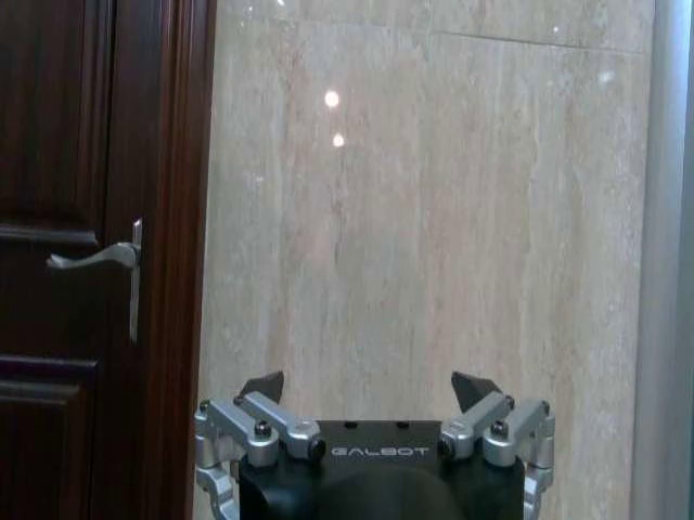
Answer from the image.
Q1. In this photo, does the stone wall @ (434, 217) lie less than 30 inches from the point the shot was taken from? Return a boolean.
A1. true

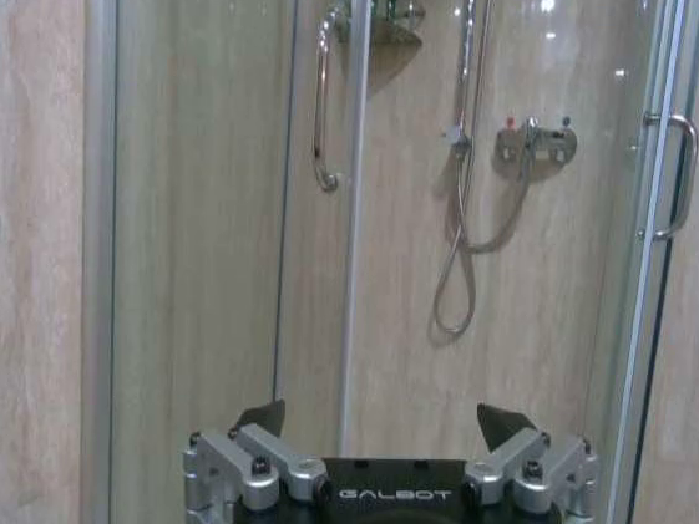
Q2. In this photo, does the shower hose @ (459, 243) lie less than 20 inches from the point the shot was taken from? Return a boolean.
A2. false

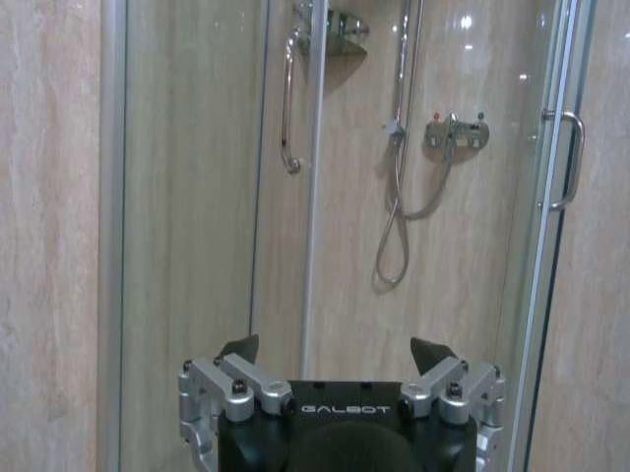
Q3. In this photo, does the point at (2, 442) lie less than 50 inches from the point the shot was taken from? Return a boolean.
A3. true

